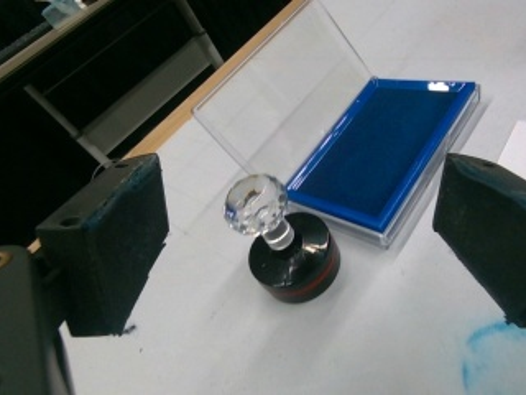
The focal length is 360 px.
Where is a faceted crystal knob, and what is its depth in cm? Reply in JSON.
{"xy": [257, 196], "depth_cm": 17.6}
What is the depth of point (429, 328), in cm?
17.2
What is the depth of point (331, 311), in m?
0.198
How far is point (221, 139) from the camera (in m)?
0.241
